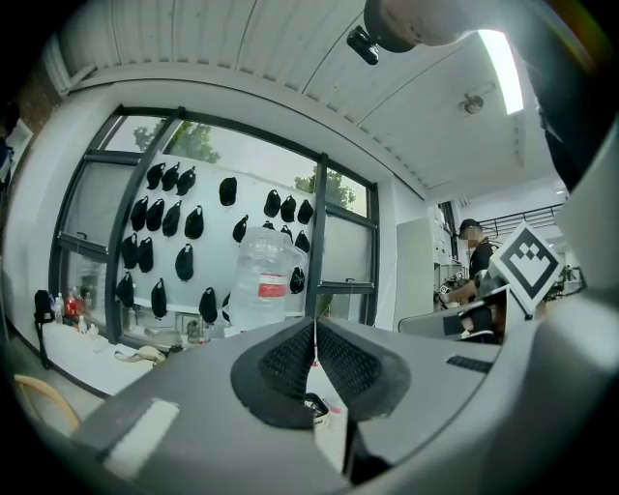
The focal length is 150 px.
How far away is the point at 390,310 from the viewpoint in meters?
1.444

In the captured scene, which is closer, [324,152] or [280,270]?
[280,270]

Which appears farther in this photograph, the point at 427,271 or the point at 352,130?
the point at 352,130

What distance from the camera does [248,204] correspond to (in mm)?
1167

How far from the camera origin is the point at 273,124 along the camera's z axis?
3.964ft

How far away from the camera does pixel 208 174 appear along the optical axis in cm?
102.4

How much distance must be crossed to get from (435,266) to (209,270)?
7.021 feet

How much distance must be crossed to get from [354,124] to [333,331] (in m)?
2.008

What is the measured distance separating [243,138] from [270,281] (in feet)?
4.910

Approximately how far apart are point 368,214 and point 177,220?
2110 mm

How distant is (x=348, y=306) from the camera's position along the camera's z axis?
1633 mm

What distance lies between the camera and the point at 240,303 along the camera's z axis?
0.551 m

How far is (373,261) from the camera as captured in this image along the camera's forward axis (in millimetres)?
1740

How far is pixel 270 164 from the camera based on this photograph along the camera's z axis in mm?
1320

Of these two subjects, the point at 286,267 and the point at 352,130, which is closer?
the point at 286,267

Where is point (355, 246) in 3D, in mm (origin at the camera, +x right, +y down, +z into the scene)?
(509, 2, 1662)

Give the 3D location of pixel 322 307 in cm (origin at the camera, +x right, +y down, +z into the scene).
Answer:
(11.1, 64.7, 144.3)

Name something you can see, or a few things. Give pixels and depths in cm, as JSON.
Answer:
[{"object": "bottle", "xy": [262, 276], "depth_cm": 57.5}]
